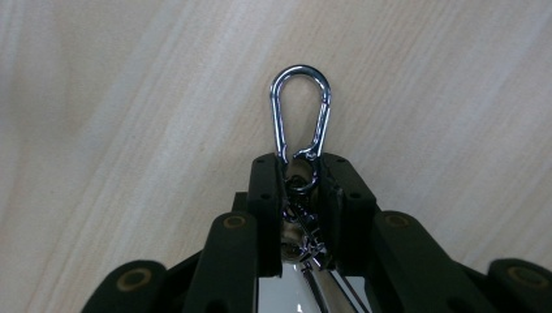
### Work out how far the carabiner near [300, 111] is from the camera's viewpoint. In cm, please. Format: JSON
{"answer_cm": 10.7}

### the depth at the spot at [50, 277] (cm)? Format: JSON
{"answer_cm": 12.1}

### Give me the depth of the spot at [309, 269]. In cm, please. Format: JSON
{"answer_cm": 9.0}

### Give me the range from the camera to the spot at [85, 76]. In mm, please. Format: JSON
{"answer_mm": 106}

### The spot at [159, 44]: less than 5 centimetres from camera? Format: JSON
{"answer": false}

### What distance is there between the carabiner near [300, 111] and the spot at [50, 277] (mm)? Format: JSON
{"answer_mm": 128}

